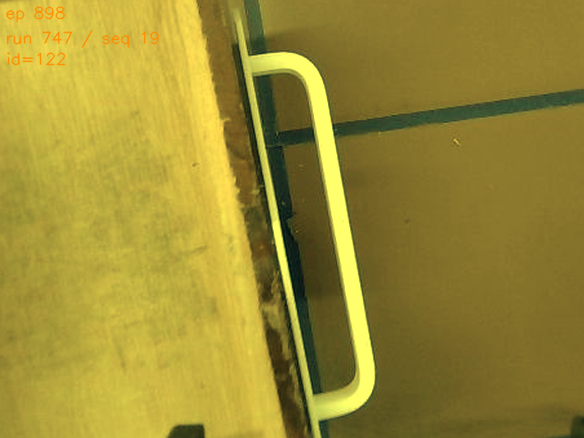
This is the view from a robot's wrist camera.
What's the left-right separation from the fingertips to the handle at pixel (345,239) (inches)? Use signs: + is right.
-0.4
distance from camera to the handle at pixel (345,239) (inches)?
10.9
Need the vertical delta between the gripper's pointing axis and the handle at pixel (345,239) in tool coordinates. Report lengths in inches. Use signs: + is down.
-1.4
